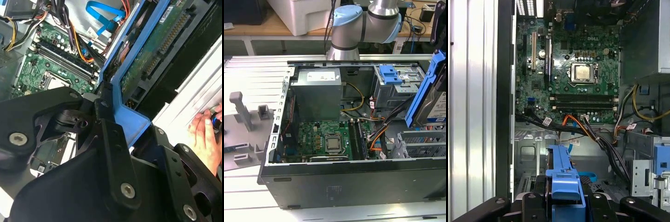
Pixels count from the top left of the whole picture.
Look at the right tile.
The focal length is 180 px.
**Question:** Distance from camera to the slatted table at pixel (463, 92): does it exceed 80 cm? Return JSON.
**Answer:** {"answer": false}

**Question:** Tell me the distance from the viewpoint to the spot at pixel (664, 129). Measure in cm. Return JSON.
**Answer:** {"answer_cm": 43.8}

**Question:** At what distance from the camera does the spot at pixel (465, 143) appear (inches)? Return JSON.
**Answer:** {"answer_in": 17.1}

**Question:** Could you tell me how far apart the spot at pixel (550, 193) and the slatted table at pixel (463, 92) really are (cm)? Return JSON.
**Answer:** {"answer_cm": 39.8}

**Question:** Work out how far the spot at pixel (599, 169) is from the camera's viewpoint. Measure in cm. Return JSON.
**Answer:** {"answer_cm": 46.5}

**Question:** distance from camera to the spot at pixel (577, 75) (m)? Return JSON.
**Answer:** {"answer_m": 0.437}

